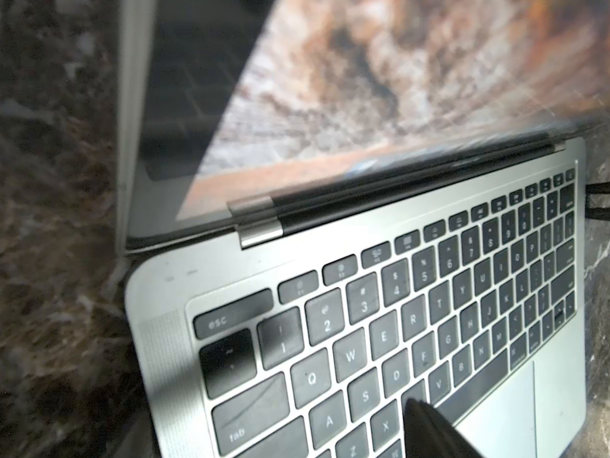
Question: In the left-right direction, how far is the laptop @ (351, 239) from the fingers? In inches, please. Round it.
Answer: It comes to 1 inch to the right.

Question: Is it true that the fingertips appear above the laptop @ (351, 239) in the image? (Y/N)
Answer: N.

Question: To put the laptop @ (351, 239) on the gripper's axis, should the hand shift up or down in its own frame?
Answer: Move the gripper up.

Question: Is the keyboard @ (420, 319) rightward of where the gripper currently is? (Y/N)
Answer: Y

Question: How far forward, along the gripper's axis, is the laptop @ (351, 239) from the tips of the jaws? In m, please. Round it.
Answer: 0.05 metres from the fingertips.

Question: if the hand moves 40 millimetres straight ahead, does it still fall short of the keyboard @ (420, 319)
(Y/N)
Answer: Y

